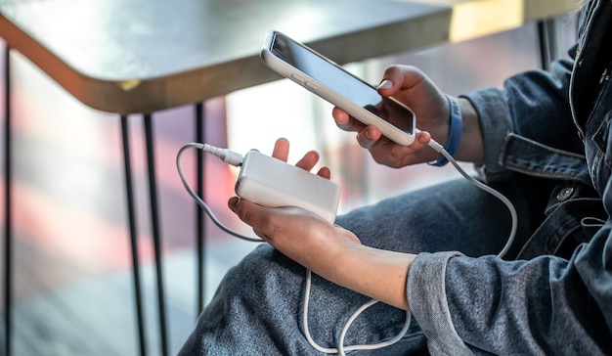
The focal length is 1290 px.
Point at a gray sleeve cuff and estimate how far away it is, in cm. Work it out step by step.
Pixel: (492, 129)
Edge pixels: (489, 88), (497, 180)
Apparent size = √((497 - 489)² + (180 - 88)²) = 92 px
Actual size ≈ 8.4 cm
Distance from the camera = focal length × actual size / apparent size = 1290 × 8.4 / 92 = 117.8 cm
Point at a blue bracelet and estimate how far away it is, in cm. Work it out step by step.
Pixel: (452, 132)
Edge pixels: (444, 164), (458, 103)
Apparent size = √((458 - 444)² + (164 - 103)²) = 63 px
Actual size ≈ 5.7 cm
Distance from the camera = focal length × actual size / apparent size = 1290 × 5.7 / 63 = 116.7 cm
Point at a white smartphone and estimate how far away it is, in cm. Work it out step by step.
Pixel: (338, 86)
Edge pixels: (264, 43), (413, 133)
Apparent size = √((413 - 264)² + (133 - 43)²) = 174 px
Actual size ≈ 14.5 cm
Distance from the camera = focal length × actual size / apparent size = 1290 × 14.5 / 174 = 107.5 cm
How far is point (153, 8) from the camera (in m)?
1.345
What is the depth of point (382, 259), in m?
0.972
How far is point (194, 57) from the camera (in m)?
1.199
